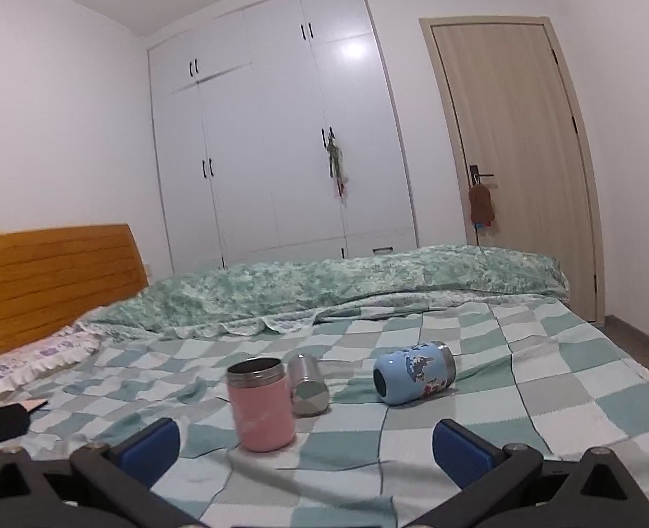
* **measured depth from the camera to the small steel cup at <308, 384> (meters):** 0.57
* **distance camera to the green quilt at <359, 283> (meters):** 1.20
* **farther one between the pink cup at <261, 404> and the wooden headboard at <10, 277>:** wooden headboard
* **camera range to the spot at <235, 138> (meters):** 2.48
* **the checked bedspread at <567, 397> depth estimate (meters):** 0.43
